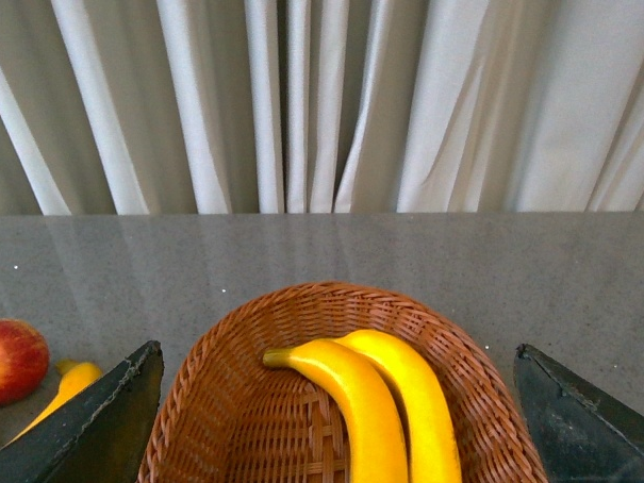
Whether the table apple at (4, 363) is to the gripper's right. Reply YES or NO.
NO.
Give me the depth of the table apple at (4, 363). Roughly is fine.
About 352 millimetres.
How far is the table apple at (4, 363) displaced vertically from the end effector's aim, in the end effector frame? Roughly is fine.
182 millimetres down.
